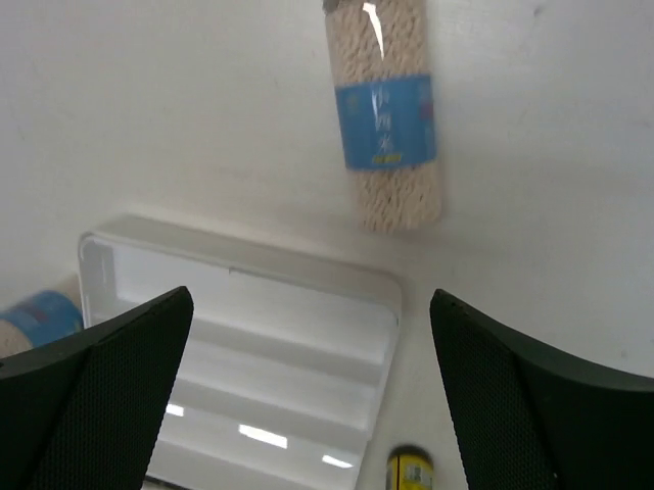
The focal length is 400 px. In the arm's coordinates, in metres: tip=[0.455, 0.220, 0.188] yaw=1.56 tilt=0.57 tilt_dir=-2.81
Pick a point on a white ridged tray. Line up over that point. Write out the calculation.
White ridged tray: at (282, 375)
Where the gripper would land: (359, 210)
Error right in the image ≈ -0.073 m
Error up in the image ≈ -0.177 m
Image right, in the arm's axes = (cos(yaw), sin(yaw)) = (cos(1.56), sin(1.56)) = (0.011, 1.000)
Image up, in the arm's axes = (-sin(yaw), cos(yaw)) = (-1.000, 0.011)
Move = error right * image right + error up * image up = -0.073 * (0.011, 1.000) + (-0.177) * (-1.000, 0.011) = (0.176, -0.075) m
New position = tip + move = (0.455, 0.220) + (0.176, -0.075) = (0.631, 0.145) m
Length of the move = sqrt(0.176^2 + (-0.075)^2) = 0.191 m
Lined up before moving (within 0.02 m)? 0.191 >= 0.02, so no
